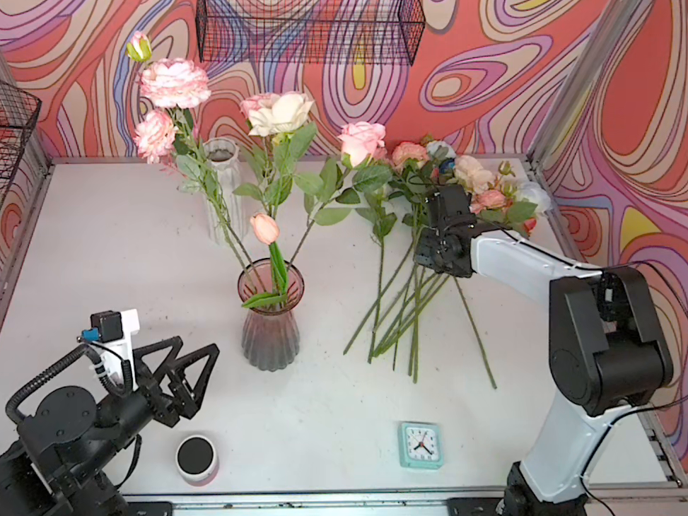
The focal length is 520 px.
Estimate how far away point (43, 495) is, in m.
0.52
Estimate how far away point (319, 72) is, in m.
1.11
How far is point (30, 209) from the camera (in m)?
1.19
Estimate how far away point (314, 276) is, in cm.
101.0
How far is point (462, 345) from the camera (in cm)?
93.5
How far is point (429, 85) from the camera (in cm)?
114.4
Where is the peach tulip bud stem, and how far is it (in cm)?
(266, 227), 72.5 cm
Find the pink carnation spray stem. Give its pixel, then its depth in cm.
(170, 88), 57.9 cm
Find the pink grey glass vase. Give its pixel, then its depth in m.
(271, 290), 0.803 m
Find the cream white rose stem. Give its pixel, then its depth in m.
(278, 119), 0.689 m
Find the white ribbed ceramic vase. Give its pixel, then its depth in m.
(231, 220), 0.755 m
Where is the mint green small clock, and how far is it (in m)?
(421, 444), 0.805 m
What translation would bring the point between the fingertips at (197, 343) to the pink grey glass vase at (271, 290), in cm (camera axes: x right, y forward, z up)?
9.8, 12.7, 4.9
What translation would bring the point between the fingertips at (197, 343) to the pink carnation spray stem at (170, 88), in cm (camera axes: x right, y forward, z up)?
-1.8, -9.6, 31.1
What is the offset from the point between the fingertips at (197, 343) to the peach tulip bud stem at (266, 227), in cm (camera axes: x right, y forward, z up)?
8.9, 5.0, 14.9
